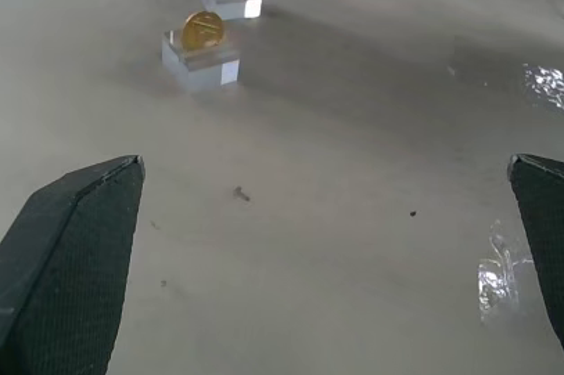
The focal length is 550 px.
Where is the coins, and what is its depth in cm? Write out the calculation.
Location: (204, 26)
Edge pixels: (182, 31), (223, 31)
Size in the image = 223 - 182 = 41 px
Actual size ≈ 2.0 cm
Distance from the camera = focal length · actual size / size in the image = 550 · 2.0 / 41 = 26.8 cm
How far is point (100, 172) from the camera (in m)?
0.087
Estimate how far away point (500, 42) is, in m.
0.340
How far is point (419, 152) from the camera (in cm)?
25.5
